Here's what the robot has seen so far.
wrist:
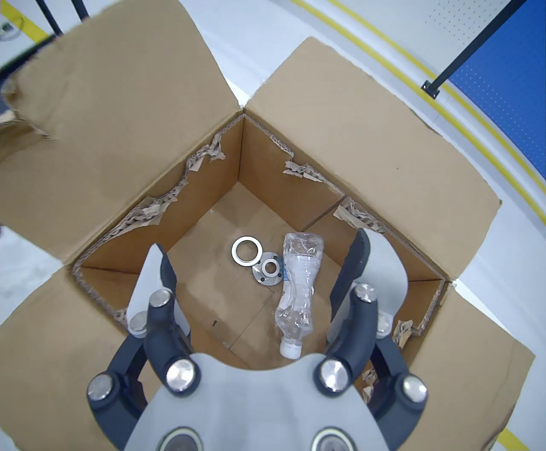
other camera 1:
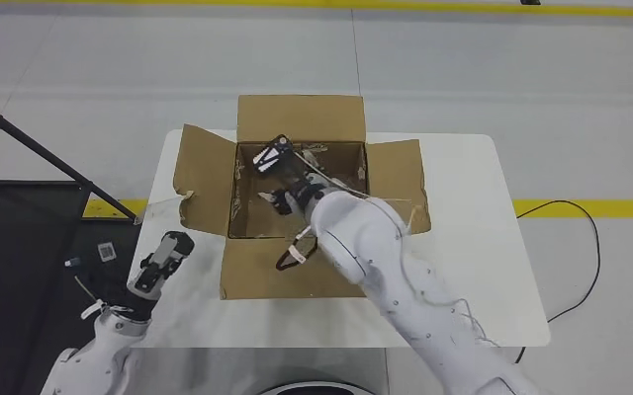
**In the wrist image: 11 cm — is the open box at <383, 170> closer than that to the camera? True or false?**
False

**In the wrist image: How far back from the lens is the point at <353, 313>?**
It's roughly 7.4 cm from the lens.

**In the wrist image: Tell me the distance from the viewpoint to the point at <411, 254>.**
About 22.8 cm.

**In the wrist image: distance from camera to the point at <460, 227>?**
The camera is 22.7 cm from the point at <460, 227>.

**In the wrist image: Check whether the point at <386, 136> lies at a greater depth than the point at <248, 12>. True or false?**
False

